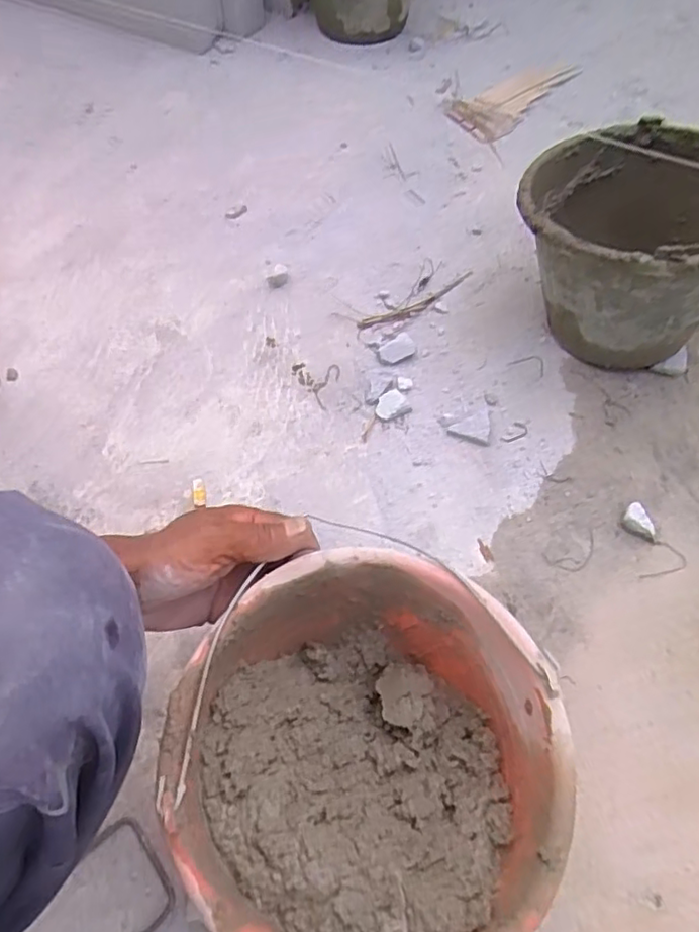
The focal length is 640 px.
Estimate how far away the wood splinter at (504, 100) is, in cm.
100.8
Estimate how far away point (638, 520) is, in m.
0.596
